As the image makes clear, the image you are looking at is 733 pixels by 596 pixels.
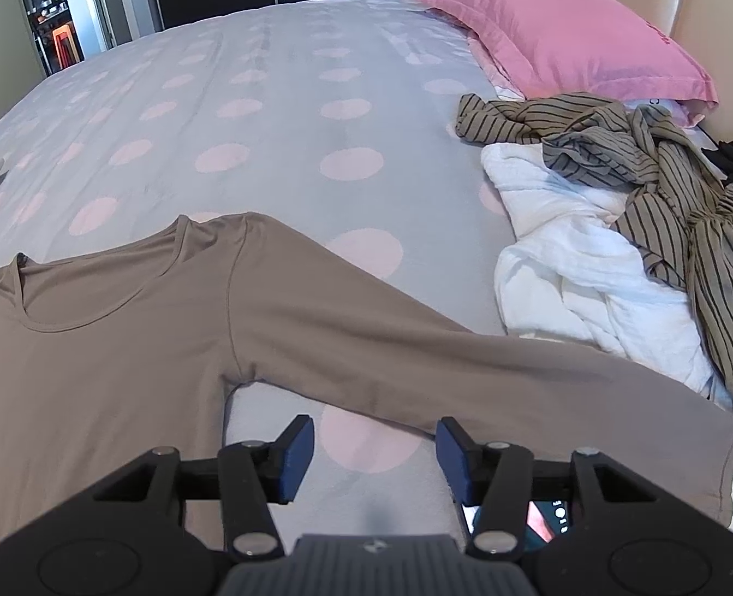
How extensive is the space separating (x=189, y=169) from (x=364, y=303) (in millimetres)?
328

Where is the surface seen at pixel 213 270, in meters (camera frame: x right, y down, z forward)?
(-0.137, -0.026, 0.351)

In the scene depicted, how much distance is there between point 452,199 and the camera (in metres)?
0.418

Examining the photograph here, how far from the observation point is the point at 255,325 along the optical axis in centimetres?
30.8

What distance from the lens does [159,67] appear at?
81.3 centimetres

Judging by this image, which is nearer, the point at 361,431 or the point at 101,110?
the point at 361,431

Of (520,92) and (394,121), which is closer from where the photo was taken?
(394,121)

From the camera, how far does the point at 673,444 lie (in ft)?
0.738

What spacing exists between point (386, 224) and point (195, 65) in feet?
2.387

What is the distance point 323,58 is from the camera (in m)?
0.721

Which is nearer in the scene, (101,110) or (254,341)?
(254,341)

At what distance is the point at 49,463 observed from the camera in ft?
0.782

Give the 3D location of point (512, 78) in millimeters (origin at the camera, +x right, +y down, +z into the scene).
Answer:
(248, -385, 607)

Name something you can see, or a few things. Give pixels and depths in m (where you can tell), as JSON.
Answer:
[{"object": "striped shirt", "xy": [711, 223], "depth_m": 0.248}, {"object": "dotted grey bedspread", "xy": [275, 97], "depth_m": 0.604}, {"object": "phone", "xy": [542, 520]}, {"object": "pink pillow", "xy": [564, 37], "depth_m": 0.566}, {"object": "taupe long-sleeve shirt", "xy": [111, 343], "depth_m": 0.307}]

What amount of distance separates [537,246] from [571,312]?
0.061m

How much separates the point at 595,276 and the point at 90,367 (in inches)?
16.65

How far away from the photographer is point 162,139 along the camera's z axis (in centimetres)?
54.4

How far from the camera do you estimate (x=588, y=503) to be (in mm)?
61
